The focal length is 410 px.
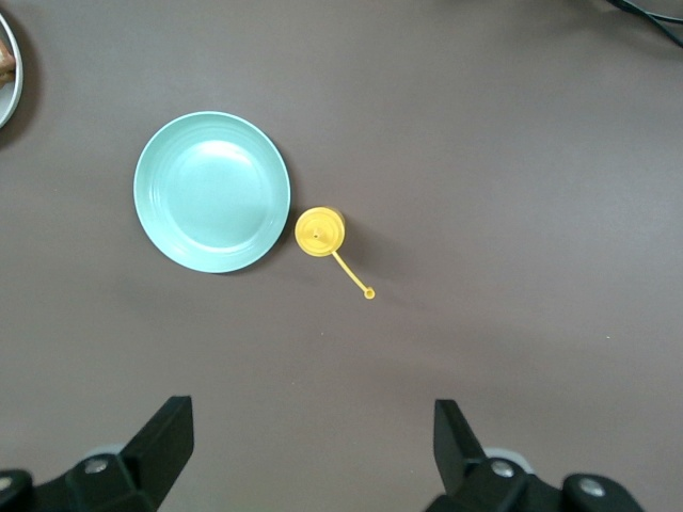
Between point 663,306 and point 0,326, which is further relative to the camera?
point 0,326

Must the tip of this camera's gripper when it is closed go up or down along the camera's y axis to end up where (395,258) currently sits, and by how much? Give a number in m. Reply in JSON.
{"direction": "up", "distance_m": 0.059}

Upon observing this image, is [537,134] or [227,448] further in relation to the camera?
[227,448]

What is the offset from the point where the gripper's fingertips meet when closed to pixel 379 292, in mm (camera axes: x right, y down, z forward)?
(57, -14, 383)

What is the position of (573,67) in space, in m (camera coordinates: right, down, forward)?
(0.280, -0.232, 0.499)

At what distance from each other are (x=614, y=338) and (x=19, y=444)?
2.799ft

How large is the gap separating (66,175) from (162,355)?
0.28 meters

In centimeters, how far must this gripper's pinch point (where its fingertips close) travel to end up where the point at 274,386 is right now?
43.5

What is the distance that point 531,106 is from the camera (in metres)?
0.51

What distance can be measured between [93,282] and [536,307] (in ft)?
1.97

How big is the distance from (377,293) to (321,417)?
19.3 centimetres

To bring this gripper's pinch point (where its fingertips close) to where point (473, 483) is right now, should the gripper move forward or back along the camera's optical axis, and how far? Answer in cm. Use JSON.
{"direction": "back", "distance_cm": 6.4}

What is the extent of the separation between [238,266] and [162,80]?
10.08 inches

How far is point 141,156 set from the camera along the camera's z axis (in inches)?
20.08

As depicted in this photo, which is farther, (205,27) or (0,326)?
(0,326)

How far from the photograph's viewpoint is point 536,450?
56.8 cm

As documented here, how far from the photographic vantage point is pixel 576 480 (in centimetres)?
9.9

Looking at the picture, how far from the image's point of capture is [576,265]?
0.53 metres

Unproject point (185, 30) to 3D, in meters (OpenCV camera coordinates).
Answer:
(-0.199, -0.286, 0.513)

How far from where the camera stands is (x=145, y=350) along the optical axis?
575 mm

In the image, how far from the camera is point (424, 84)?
509 mm

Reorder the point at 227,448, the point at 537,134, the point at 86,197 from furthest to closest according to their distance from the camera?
1. the point at 227,448
2. the point at 86,197
3. the point at 537,134

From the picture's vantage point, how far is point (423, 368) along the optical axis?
559mm

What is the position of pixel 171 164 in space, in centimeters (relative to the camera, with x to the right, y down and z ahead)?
(-22.2, -12.0, 52.8)

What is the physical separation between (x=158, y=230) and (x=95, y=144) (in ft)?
0.47

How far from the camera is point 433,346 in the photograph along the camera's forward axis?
0.55 meters

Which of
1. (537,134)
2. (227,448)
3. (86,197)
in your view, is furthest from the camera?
(227,448)
